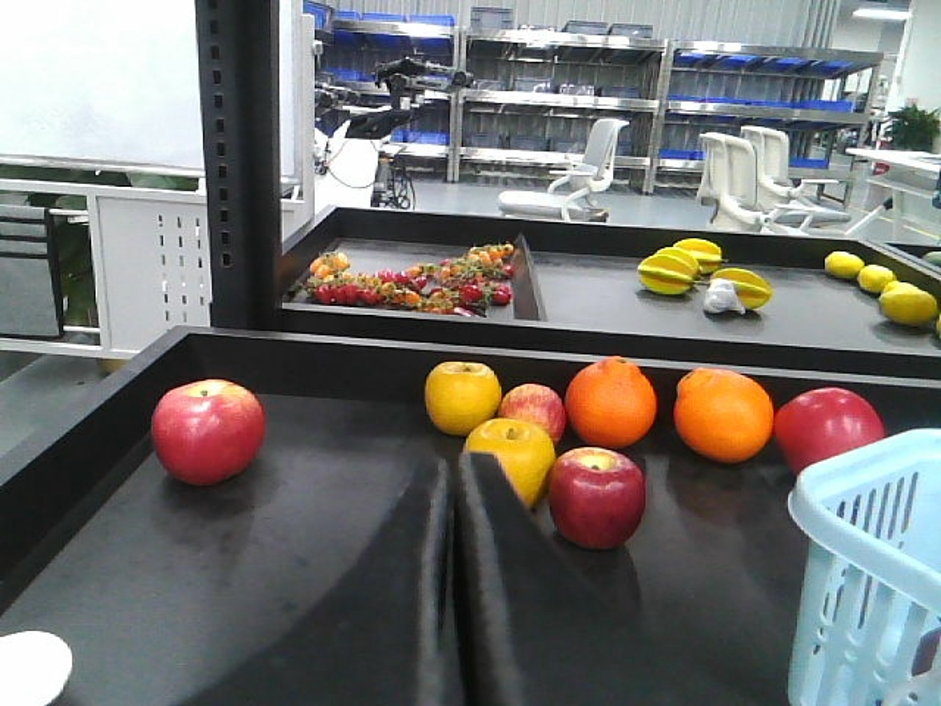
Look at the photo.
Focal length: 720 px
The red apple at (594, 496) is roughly 0.076 meters across.
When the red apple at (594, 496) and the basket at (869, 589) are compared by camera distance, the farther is the red apple.
